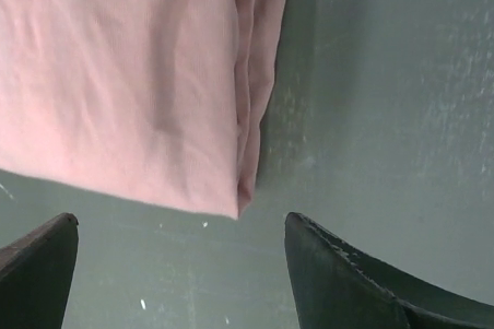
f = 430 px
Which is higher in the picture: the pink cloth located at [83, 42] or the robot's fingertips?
the pink cloth located at [83, 42]
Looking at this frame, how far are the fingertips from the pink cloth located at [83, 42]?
8.9 cm
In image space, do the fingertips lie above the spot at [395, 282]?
yes
